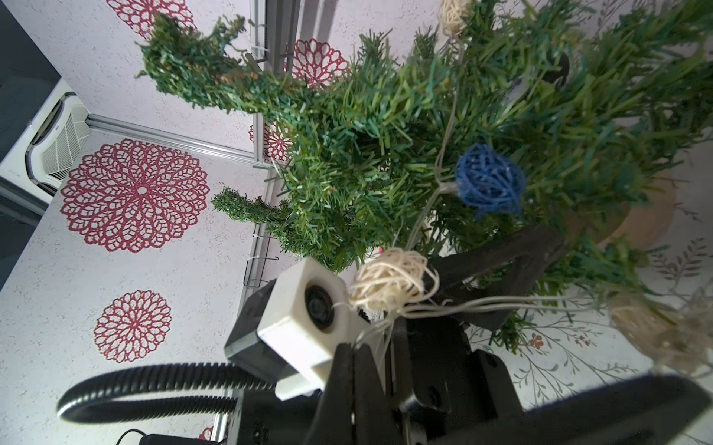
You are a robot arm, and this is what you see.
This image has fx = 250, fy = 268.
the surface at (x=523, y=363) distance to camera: 11.6 in
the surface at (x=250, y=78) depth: 5.9 in
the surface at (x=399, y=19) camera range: 20.8 in
